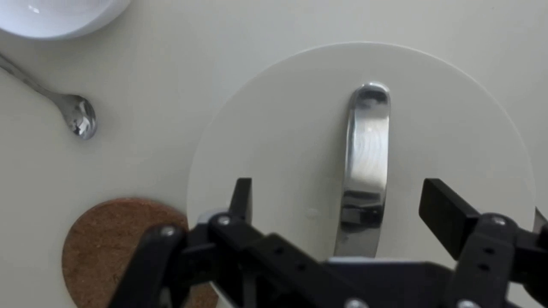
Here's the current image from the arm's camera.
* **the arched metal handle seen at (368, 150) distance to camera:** 15.0 cm
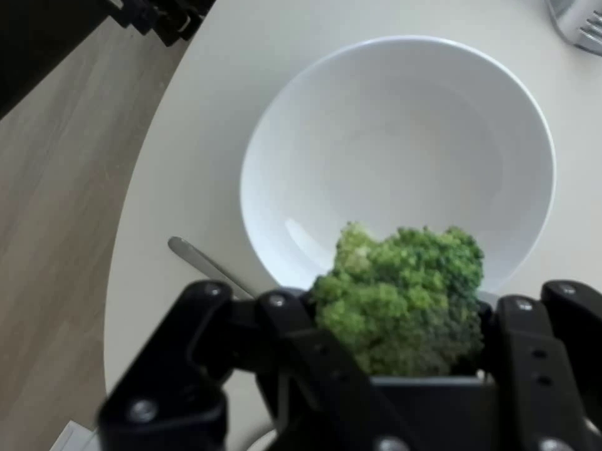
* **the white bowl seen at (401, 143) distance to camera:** 31.4 cm
